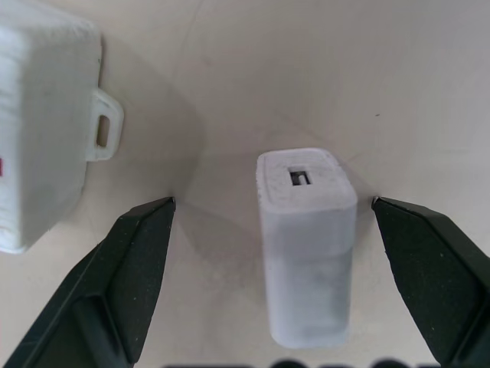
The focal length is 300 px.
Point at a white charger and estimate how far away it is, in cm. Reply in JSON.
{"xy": [307, 195], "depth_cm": 7.6}
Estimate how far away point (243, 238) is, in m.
0.107
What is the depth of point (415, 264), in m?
0.078
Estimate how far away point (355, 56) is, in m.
0.082
